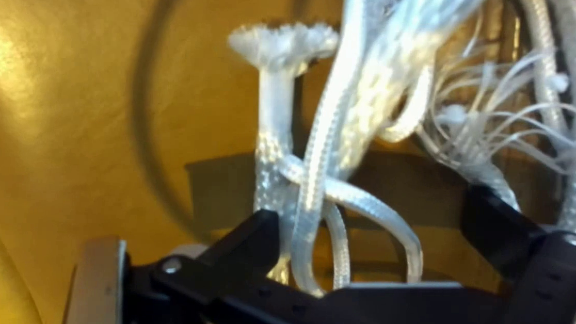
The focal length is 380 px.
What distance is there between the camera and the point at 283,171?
137 millimetres

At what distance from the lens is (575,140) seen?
12.5cm

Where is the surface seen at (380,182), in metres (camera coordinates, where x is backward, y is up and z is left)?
(-0.147, -0.008, -0.036)

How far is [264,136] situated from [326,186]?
0.029 meters

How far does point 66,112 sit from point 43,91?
11mm

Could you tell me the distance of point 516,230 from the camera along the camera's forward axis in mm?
116

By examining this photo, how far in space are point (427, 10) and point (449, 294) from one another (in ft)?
0.264

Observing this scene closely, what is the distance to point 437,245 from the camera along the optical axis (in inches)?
6.05

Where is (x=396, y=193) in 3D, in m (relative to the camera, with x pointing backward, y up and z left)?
(-0.148, -0.012, -0.043)

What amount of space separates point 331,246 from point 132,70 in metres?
0.105

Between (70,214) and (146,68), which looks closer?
(146,68)

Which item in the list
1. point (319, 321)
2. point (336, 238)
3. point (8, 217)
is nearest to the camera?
point (319, 321)

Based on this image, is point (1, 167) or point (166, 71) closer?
point (166, 71)

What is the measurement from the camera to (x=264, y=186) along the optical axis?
142 mm

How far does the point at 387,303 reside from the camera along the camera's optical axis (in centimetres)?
8.7

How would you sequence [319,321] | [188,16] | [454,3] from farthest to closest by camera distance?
[188,16] > [454,3] > [319,321]

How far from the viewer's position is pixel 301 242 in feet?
0.457

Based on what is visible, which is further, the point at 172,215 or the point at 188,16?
the point at 172,215

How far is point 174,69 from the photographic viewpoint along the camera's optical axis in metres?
0.139

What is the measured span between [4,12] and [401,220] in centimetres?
16.3

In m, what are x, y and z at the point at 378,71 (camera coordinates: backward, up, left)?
(-0.120, 0.029, -0.029)

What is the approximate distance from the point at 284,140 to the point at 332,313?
70 millimetres

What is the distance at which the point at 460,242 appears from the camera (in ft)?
0.498
